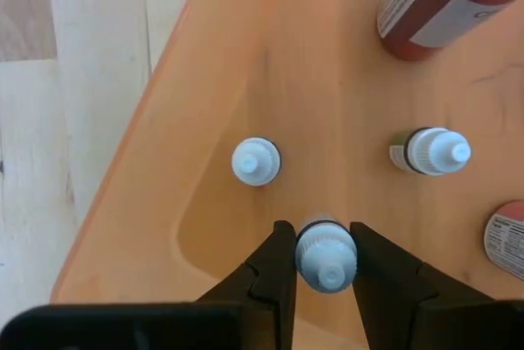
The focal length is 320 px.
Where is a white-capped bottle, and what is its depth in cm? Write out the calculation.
Pixel: (429, 150)
Edge pixels: (430, 128), (430, 175)
Size in pixels = 175 - 128 = 47 px
Physical size ≈ 1.8 cm
Depth = focal length × physical size / size in pixels = 320 × 1.8 / 47 = 12.3 cm
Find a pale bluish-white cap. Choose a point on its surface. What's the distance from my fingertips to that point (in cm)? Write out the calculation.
Where the fingertips would meet: at (323, 235), depth ≈ 10.9 cm
Pale bluish-white cap: at (256, 158), depth ≈ 10.8 cm
Forward = object depth - fingertip depth = 10.8 - 10.9 = -0.1 cm
Right of the fingertips ≈ -2.3 cm
Down from the fingertips ≈ -2.6 cm
Distance = √(forward² + right² + down²) = √((-0.1)² + (-2.3)² + (-2.6)²) = 3.5 cm
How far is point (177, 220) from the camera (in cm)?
15.5
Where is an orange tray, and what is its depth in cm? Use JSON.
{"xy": [276, 70], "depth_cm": 14.9}
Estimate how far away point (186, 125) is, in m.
0.15
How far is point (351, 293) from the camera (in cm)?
15.7
